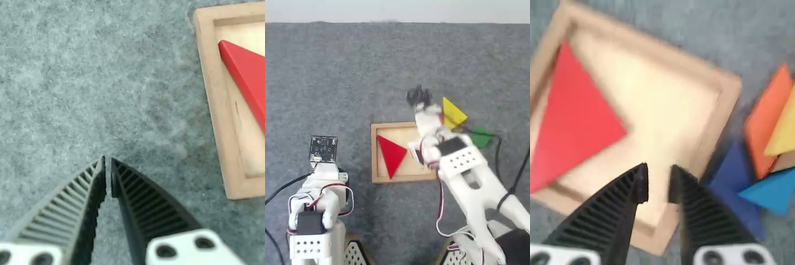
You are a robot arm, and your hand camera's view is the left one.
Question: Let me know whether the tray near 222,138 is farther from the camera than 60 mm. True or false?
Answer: True

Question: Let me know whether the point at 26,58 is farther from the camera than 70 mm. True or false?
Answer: True

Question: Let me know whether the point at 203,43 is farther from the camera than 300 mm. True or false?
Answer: False

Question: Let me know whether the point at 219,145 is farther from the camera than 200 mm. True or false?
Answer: False

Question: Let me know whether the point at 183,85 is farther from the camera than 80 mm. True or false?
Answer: True

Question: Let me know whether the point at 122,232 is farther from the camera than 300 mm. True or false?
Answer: False

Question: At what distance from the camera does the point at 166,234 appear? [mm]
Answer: 81

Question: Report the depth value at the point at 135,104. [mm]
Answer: 144

